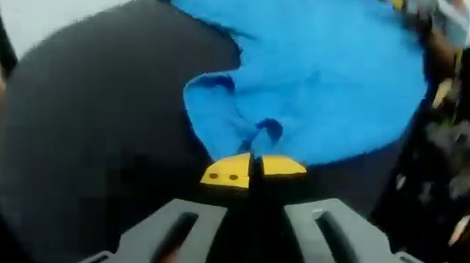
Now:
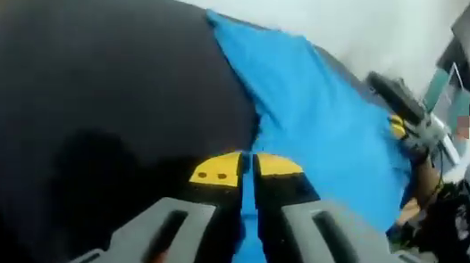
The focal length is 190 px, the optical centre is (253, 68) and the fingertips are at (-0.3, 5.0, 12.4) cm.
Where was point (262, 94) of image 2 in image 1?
[237, 27]
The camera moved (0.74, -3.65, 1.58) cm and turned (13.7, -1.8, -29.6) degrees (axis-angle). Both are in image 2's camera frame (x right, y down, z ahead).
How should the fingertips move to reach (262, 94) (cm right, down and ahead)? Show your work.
Same point in image 1: (237, 27)
Lens distortion: small
Corrected for the turn = (237, 27) rotated by (-13.7, 1.8, 29.6) degrees = (254, 70)
Shift in y = 70 − 94 = -24 px
Pixels from centre = 70 − 68 = 2 px
Depth = (focal length × move down − pixels from centre × move ahead) / shift = (190 × (-3.65) − 2 × 1.58) / (-24) = (-693.5 − 3.16) / (-24) = -696.66 / (-24) = 29.0 cm
Right of the camera = (x − centre x) × depth / focal length = (262 − 253) × 29.0 / 190 = 1.4 cm
Down from the camera = (y − centre y) × depth / focal length = (94 − 68) × 29.0 / 190 = 4.0 cm
Offset = (right, down, depth) − fingertips = (1.4, 4.0, 29.0) − (-0.3, 5.0, 12.4) = (1.7, -1.0, 16.6) cm
Would closing now pinch that exact spot? no
